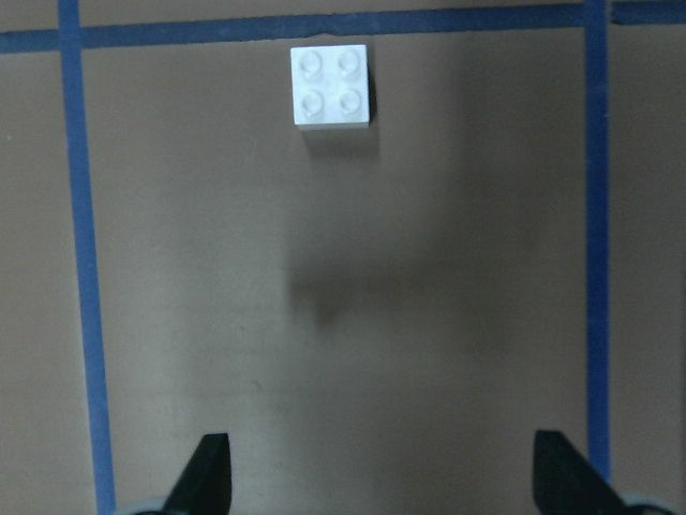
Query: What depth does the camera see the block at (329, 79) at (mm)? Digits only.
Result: 209
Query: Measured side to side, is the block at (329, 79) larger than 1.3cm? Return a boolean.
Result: True
